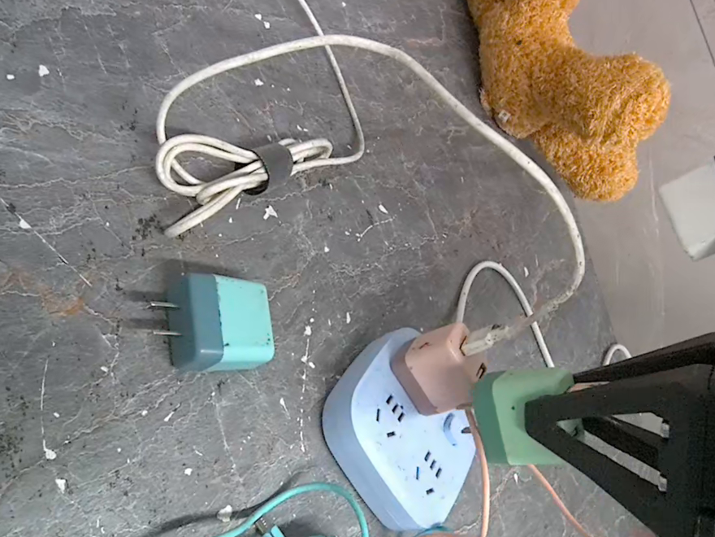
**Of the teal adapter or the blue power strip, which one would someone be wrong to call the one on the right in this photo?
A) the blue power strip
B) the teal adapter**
B) the teal adapter

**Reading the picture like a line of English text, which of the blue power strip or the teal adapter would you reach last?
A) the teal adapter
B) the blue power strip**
B) the blue power strip

